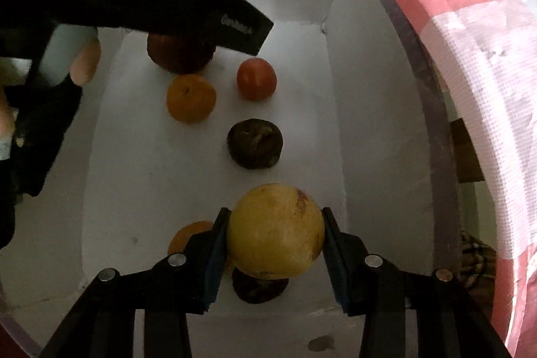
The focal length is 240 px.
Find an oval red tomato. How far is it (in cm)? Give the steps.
Pixel: (255, 74)
Edge pixels: (237, 85), (275, 72)
Size in the image = sqrt((275 - 237)^2 + (85 - 72)^2) = 40 px
Real size ≈ 3.3 cm
Depth = focal length * real size / size in the image = 240 * 3.3 / 40 = 19.8 cm
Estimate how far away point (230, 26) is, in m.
0.077
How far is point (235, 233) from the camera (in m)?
0.095
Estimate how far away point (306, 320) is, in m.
0.164
